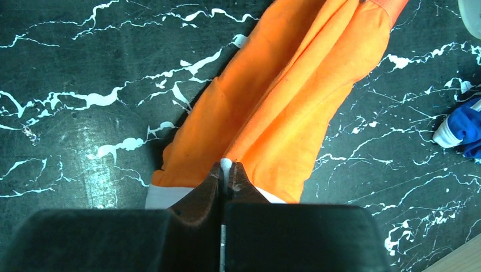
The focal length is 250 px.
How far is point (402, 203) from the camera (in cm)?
26.4
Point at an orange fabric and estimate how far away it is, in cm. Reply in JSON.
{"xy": [266, 107], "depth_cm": 15.3}
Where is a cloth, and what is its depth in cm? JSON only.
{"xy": [458, 131], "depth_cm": 25.1}
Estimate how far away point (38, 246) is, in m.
0.031
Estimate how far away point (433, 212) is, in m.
0.284
